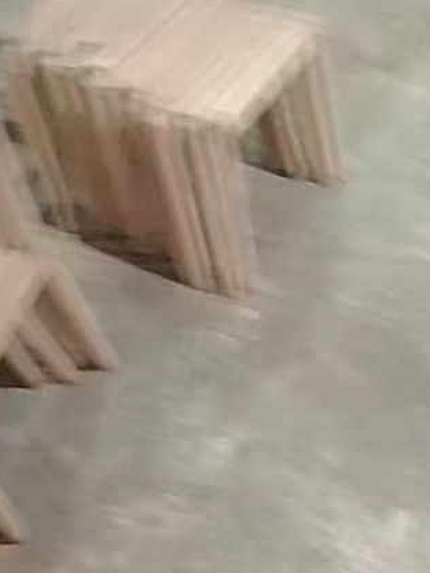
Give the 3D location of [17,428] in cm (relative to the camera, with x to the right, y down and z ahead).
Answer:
(-41.7, 29.8, 161.0)

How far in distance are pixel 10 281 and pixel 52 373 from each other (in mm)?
315

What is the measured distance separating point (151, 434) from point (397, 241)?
0.724 meters

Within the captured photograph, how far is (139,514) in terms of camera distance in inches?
57.47

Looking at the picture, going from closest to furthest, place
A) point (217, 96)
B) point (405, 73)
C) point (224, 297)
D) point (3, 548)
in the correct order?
point (3, 548), point (217, 96), point (224, 297), point (405, 73)

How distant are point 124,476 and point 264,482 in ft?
0.904

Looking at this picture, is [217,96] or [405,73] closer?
[217,96]

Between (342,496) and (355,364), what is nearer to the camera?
(342,496)

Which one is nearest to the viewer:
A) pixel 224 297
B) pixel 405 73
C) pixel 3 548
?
pixel 3 548

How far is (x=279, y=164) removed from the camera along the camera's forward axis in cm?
197.4

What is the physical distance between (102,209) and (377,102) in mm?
664

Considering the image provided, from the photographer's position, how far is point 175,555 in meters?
1.421

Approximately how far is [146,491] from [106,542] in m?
0.123

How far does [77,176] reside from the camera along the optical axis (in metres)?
1.781

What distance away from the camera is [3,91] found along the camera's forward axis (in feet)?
5.595

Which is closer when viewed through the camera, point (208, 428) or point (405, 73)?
point (208, 428)

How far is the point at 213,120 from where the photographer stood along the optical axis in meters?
1.541

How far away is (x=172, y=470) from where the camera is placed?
4.959ft

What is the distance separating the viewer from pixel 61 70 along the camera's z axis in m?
1.627

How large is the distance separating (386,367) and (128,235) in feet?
2.165

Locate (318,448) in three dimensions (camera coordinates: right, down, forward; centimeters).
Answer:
(20.8, 32.6, 154.3)

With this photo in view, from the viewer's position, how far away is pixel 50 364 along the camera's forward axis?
1544 millimetres

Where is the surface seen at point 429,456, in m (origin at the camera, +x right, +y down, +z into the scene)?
(0.434, 0.345, 1.556)
